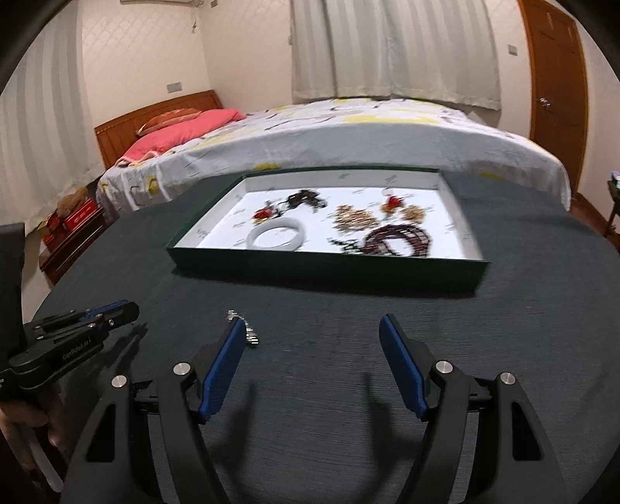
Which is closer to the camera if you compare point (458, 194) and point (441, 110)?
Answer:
point (458, 194)
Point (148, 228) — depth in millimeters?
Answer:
around 380 mm
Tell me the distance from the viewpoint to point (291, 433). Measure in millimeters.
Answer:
around 117 mm
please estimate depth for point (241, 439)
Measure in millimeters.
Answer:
around 115 mm
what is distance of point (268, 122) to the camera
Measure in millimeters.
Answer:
around 872 mm
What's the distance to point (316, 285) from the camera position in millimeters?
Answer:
around 209 mm
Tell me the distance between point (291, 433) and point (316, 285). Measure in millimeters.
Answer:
around 126 mm
